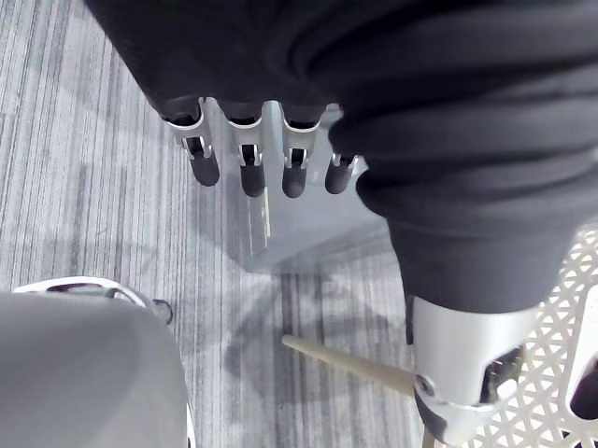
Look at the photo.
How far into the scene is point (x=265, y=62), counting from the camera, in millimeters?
~69 mm

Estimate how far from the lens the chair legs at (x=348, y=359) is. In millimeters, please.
~497 mm

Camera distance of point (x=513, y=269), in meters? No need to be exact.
~0.06 m

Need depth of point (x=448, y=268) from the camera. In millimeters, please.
~68 mm

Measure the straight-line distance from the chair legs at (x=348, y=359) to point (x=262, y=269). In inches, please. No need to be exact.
~10 in

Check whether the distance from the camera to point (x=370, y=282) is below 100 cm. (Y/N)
Y

